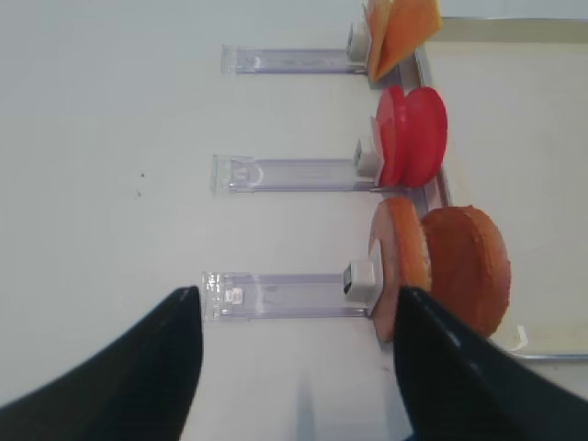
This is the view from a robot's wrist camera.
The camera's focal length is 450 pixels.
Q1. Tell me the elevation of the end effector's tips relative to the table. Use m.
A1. The tool tip's height over the table is 0.216 m.

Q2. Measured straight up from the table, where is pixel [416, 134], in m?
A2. Pixel [416, 134] is 0.070 m above the table.

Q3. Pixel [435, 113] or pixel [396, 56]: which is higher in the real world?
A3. Of pixel [435, 113] and pixel [396, 56], pixel [435, 113] is higher.

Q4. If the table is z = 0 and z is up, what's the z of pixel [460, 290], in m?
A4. Relative to the table, the height of pixel [460, 290] is 0.065 m.

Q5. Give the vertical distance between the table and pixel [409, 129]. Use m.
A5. Measured up from the table, pixel [409, 129] is at 0.071 m.

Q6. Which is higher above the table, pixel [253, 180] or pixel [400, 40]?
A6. Of pixel [253, 180] and pixel [400, 40], pixel [400, 40] is higher.

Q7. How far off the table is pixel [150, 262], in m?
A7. Pixel [150, 262] is 0.000 m above the table.

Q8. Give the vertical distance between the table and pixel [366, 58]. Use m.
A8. Measured up from the table, pixel [366, 58] is at 0.019 m.

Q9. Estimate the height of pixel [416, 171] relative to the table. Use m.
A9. Relative to the table, the height of pixel [416, 171] is 0.048 m.

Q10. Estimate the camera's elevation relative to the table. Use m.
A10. The lens's height over the table is 0.334 m.

